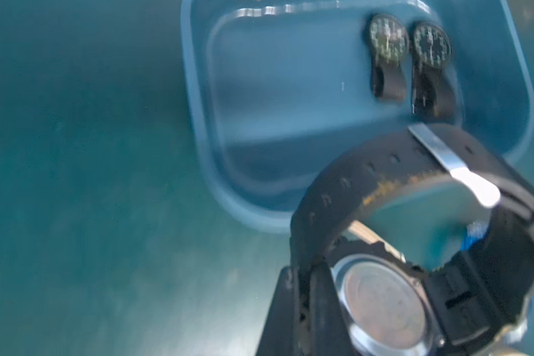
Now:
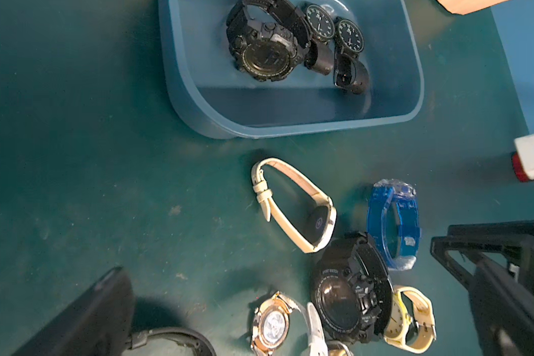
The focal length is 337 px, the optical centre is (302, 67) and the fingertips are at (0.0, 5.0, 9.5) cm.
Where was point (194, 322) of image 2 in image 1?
out of view
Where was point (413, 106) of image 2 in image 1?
[519, 135]
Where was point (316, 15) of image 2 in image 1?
[384, 29]
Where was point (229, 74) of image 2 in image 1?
[272, 128]
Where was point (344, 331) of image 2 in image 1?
out of view
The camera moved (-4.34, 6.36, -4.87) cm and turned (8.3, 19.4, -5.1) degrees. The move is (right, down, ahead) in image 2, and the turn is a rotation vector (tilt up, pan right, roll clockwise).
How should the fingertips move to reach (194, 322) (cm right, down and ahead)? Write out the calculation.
Match in image 1: out of view, so can't triangulate
Depth ≈ 21.7 cm
Right of the camera ≈ -6.9 cm
Down from the camera ≈ 15.3 cm
Offset = (right, down, depth) − fingertips = (-6.9, 15.3, 21.7) − (0.0, 5.0, 9.5) = (-6.9, 10.3, 12.2) cm
Would closing now pinch that exact spot? no
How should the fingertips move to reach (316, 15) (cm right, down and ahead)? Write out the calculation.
Match in image 1: (384, 29)
Lens distortion: small
With the camera's turn undone = (384, 29) rotated by (-8.3, -19.4, 5.1) degrees = (269, 81)
Shift in y = 81 − 15 = 66 px
Pixels from centre = 81 − 67 = 14 px
Depth = (focal length × move down − pixels from centre × move ahead) / shift = (337 × 6.36 − 14 × (-4.87)) / 66 = (2143.32 − (-68.18)) / 66 = 2211.5 / 66 = 33.5 cm
Right of the camera ≈ 1.5 cm
Down from the camera ≈ -4.9 cm
Offset = (right, down, depth) − fingertips = (1.5, -4.9, 33.5) − (0.0, 5.0, 9.5) = (1.5, -9.9, 24.0) cm
Would closing now pinch that exact spot? no
